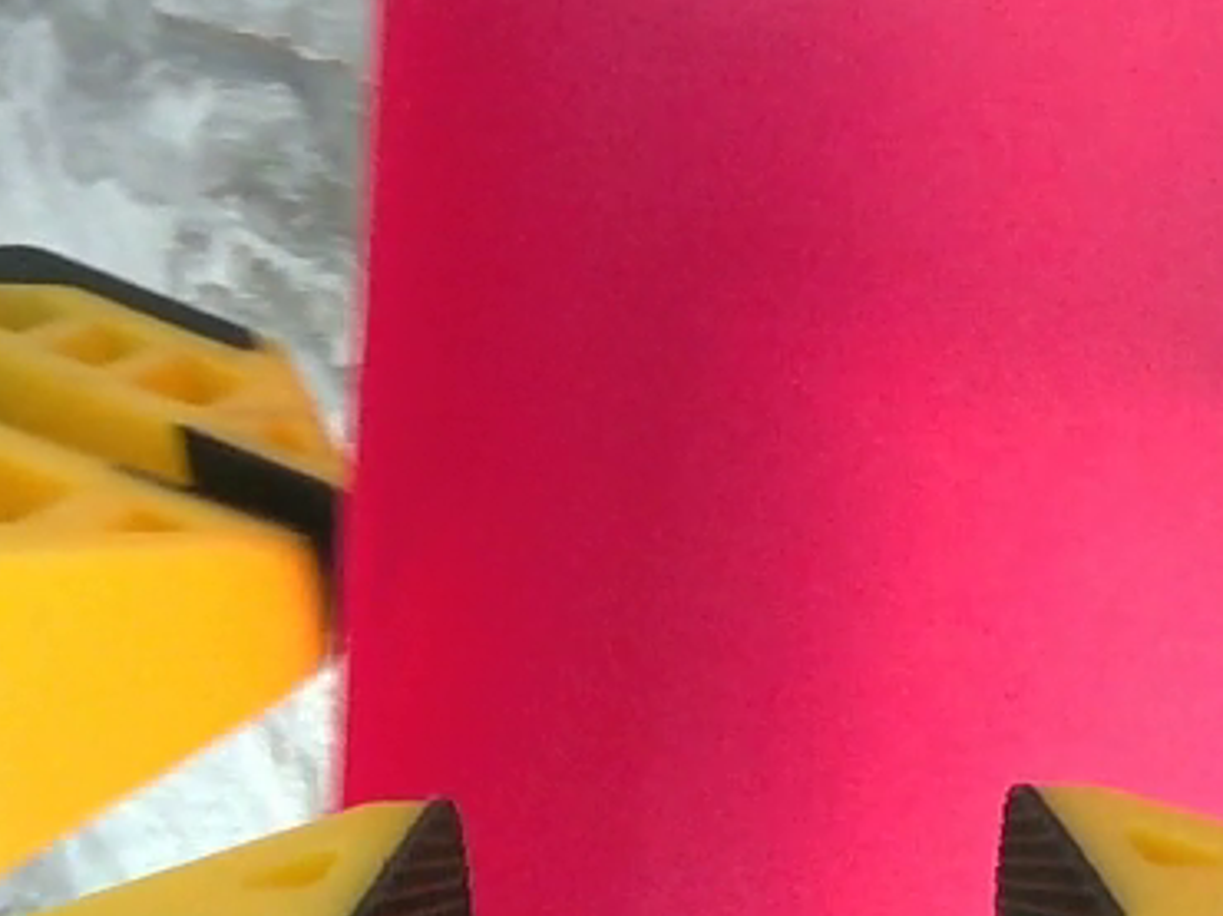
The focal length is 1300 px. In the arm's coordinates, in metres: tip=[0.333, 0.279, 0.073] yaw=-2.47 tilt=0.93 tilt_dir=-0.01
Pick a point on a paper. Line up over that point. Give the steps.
Paper: pixel (946, 332)
Where the gripper would land: (1133, 733)
Error right in the picture ≈ -0.021 m
Error up in the picture ≈ 0.043 m
Picture right, in the arm's axes = (cos(yaw), sin(yaw)) = (cos(-2.47), sin(-2.47)) = (-0.783, -0.622)
Picture up, in the arm's axes = (-sin(yaw), cos(yaw)) = (0.622, -0.783)
Move = error right × picture right + error up × picture up = -0.021 × (-0.783, -0.622) + 0.043 × (0.622, -0.783) = (0.043, -0.021) m
New position = tip + move = (0.333, 0.279) + (0.043, -0.021) = (0.376, 0.258) m
Length of the move = √(0.043² + (-0.021)²) = 0.048 m
Lined up to begin with (within 0.02 m)? 0.048 ≥ 0.02, so no
